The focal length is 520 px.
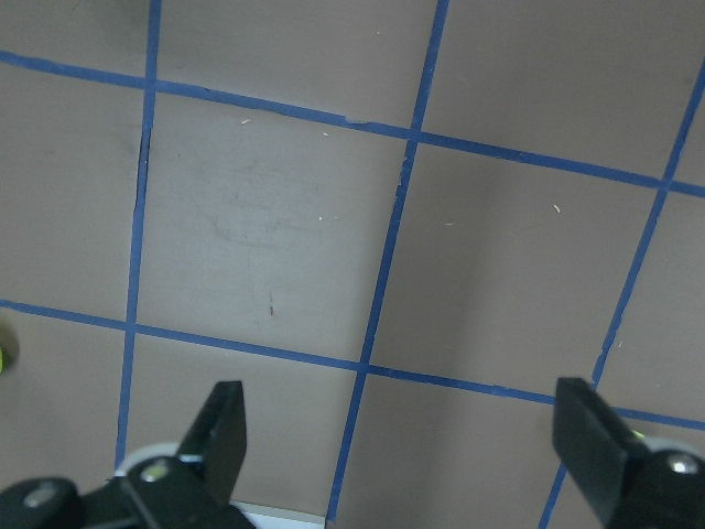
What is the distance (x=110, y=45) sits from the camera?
445 mm

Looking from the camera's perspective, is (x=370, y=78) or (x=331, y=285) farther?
(x=331, y=285)

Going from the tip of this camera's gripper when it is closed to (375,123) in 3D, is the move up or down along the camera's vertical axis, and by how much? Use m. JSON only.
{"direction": "up", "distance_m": 0.163}

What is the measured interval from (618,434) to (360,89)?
397 mm

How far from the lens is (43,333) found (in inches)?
20.48

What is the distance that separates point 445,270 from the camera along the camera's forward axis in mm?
501

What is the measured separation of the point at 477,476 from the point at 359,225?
1.018ft

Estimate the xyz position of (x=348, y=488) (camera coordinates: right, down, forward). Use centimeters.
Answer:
(-1.4, 25.1, 57.1)

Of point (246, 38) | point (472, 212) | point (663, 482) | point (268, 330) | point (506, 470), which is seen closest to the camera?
point (663, 482)

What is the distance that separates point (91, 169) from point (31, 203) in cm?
7.0

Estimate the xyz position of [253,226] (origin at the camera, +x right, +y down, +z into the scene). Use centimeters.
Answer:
(-10.2, -3.5, 48.9)

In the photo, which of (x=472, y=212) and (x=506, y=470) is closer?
(x=472, y=212)

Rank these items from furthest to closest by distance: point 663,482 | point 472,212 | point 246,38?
1. point 472,212
2. point 246,38
3. point 663,482

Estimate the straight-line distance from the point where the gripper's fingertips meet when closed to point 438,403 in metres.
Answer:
0.40

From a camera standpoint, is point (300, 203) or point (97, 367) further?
point (97, 367)

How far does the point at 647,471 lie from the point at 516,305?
0.42 metres

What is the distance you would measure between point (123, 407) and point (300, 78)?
38.2cm

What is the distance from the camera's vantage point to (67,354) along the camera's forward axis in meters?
0.53

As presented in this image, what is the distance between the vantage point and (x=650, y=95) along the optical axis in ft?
1.50

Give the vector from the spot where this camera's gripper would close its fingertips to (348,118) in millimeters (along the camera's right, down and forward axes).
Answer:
(-23, -168, 303)

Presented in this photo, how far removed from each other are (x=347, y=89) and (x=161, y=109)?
6.59 inches

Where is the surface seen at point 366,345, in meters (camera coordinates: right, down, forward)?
(0.005, 0.084, 0.523)

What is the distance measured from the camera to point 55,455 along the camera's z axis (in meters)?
0.56

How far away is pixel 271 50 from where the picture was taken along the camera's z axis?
44.6 centimetres

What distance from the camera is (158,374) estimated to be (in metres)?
0.53

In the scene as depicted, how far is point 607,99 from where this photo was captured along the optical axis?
17.99 inches

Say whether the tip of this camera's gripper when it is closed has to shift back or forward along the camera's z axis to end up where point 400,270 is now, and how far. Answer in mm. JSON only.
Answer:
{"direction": "forward", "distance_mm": 342}
